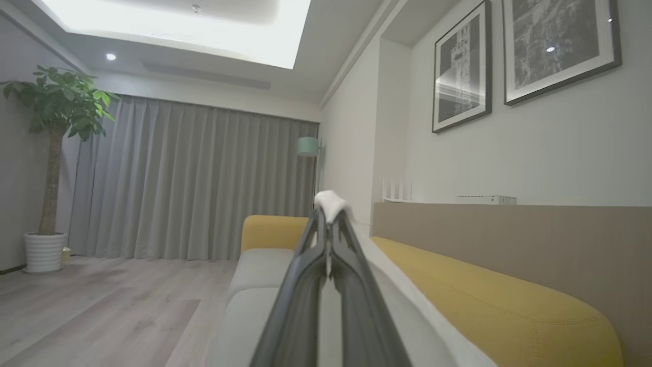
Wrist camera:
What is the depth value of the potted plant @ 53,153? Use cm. about 230cm
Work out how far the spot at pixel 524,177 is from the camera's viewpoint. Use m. about 1.04m
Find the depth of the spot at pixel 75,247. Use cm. about 292cm
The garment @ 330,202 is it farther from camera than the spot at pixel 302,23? no
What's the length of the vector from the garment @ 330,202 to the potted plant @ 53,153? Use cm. about 349cm
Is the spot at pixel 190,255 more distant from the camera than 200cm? yes
